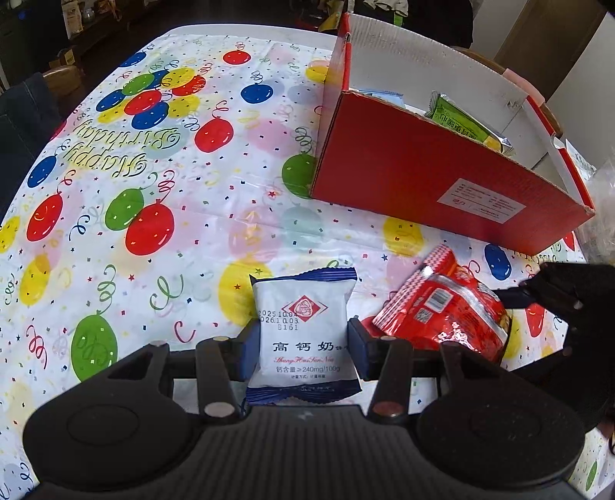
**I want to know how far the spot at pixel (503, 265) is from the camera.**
~250 mm

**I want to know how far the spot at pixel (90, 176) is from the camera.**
~217 mm

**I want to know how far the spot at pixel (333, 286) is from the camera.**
~164 mm

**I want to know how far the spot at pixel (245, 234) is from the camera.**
~218 mm

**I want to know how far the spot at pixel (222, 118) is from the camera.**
~272 mm

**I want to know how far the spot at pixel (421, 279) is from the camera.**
~210 mm

